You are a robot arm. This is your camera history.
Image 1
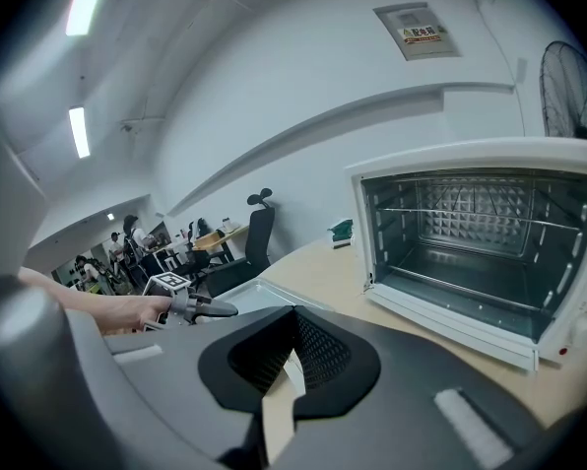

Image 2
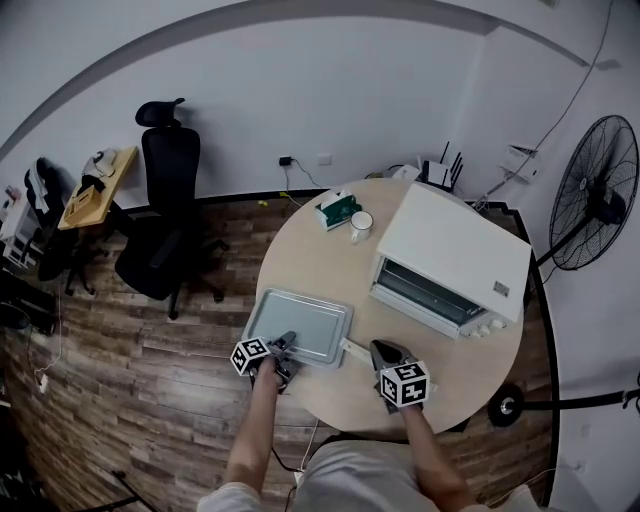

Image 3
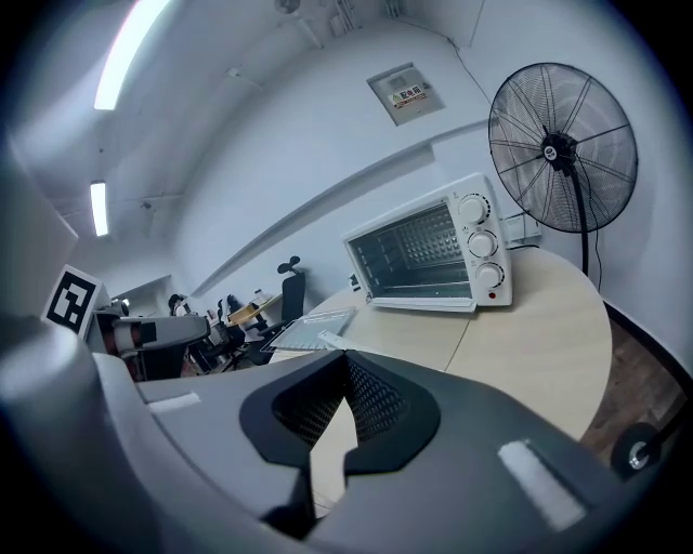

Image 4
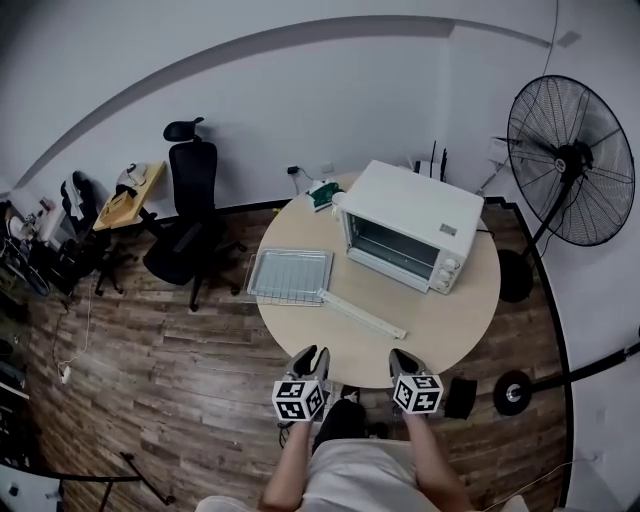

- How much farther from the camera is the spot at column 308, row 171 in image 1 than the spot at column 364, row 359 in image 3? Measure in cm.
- 112 cm
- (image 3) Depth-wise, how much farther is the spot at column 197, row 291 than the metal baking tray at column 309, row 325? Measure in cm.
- around 209 cm
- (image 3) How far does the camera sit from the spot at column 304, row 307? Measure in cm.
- around 194 cm
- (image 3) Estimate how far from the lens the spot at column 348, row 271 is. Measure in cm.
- around 161 cm
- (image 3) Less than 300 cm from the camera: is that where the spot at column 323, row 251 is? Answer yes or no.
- yes
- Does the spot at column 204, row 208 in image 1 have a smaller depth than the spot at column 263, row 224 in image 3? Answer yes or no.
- no
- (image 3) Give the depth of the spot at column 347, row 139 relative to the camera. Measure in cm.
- around 110 cm
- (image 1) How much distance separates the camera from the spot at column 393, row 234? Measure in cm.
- around 29 cm
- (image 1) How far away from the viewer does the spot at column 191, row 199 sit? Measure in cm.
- around 234 cm
